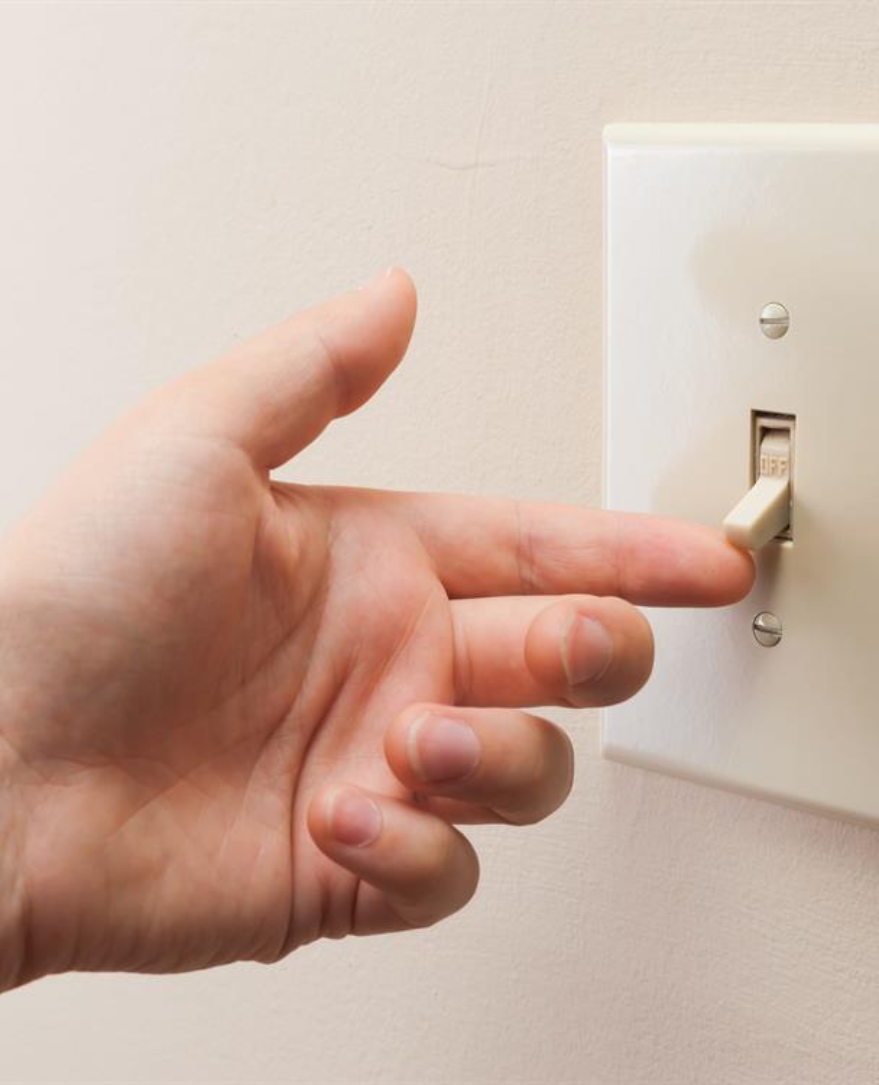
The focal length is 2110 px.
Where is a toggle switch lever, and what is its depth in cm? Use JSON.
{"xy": [765, 496], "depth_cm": 37.7}
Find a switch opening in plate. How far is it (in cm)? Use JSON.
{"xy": [756, 440], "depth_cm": 38.7}
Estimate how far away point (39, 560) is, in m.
0.404
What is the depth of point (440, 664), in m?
0.407
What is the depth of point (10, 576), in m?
0.407
